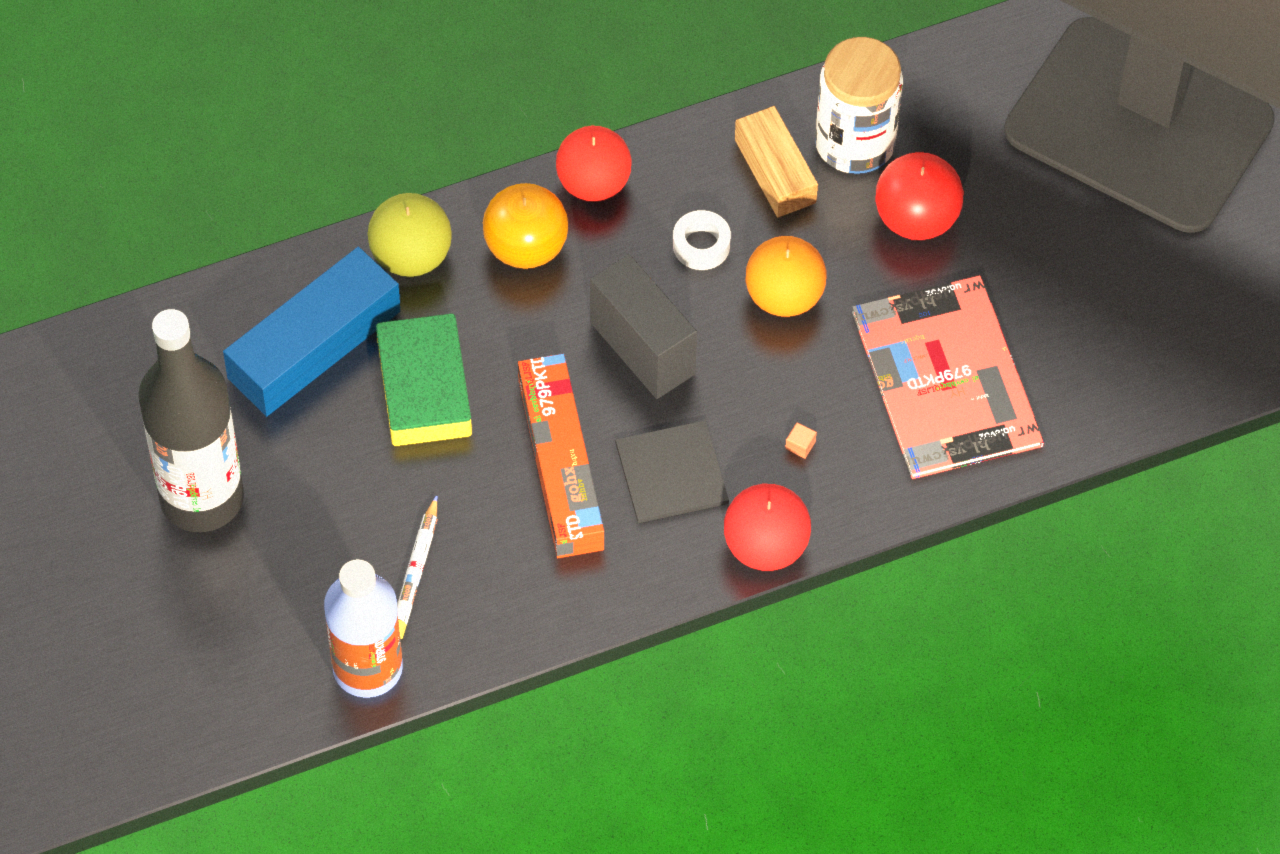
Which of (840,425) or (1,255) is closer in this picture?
(840,425)

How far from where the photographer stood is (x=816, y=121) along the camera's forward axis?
3.77 m

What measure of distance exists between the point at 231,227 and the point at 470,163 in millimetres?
285

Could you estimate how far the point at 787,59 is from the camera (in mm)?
4680

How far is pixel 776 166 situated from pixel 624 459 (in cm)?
33.0

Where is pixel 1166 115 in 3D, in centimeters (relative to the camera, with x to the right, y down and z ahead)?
(49.7, -29.4, 377.4)

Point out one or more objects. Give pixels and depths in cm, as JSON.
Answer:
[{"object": "block", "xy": [312, 331], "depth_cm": 362.5}, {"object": "bottle", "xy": [363, 631], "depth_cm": 339.5}]

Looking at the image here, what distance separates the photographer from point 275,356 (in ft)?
11.85

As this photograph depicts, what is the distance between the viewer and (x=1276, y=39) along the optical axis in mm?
3570

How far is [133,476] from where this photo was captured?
3.61 metres

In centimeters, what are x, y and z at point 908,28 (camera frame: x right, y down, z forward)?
(31.6, -46.9, 470.3)

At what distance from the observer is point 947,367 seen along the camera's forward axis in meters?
3.66

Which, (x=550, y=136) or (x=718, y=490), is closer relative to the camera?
(x=718, y=490)

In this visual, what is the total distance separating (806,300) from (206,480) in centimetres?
57.7

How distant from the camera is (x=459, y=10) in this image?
4.71m

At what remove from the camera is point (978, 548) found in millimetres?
4369

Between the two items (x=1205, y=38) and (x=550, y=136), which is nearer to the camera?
(x=1205, y=38)

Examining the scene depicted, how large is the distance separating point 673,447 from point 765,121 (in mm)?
347
